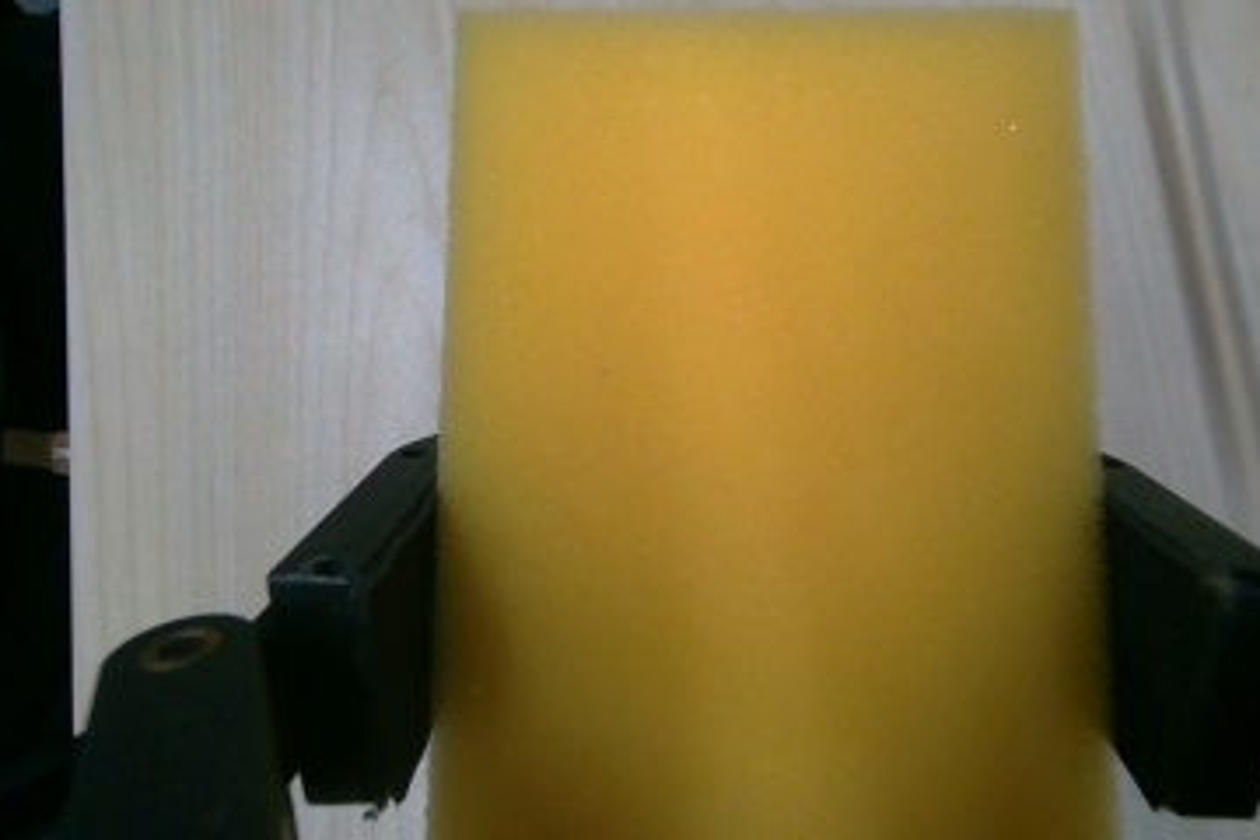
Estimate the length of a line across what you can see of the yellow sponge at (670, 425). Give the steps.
True span ≈ 6.5 cm
Opposite edges: (442, 425), (1090, 425)
Span in pixels = 1090 − 442 = 648 px
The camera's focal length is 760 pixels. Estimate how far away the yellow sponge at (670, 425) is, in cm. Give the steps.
Distance from the camera = focal length × true span ÷ span in pixels = 760 × 6.5 ÷ 648 = 7.6 cm
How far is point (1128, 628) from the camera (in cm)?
7.4
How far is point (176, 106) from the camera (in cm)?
15.9
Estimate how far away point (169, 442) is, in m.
0.15
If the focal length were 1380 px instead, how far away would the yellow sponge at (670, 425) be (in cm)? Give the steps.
Distance from the camera = focal length × true span ÷ span in pixels = 1380 × 6.5 ÷ 648 = 13.8 cm
